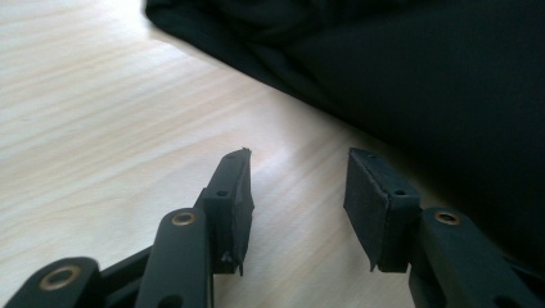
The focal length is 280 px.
How much distance separates the camera from the point at (393, 123), in inches? Tell me briefly.
Answer:
Depth: 5.0 inches.
Given 2.3 inches, is the point at (26, 62) nearer the camera than that? Reply YES or NO.
Answer:
NO
How much is the distance from the point at (116, 163) to the point at (288, 230), in inches? Tell me briefly.
Answer:
roughly 3.1 inches
Along the viewing direction, how far away is the point at (30, 98), in inches? Tell me briefly.
Answer:
Somewhere near 4.8 inches.
For this image, determine the depth of the point at (144, 176). Report lengths in inches. Tell me briefly.
Answer:
The camera is 4.6 inches from the point at (144, 176).
distance from the point at (144, 176) to the point at (393, 123), in inches? Tell me briefly.
Answer:
I get 4.4 inches.
Find the distance between the point at (116, 163) and the camera. Report lengths in inches. Tell me briefly.
Answer:
Looks like 4.6 inches.
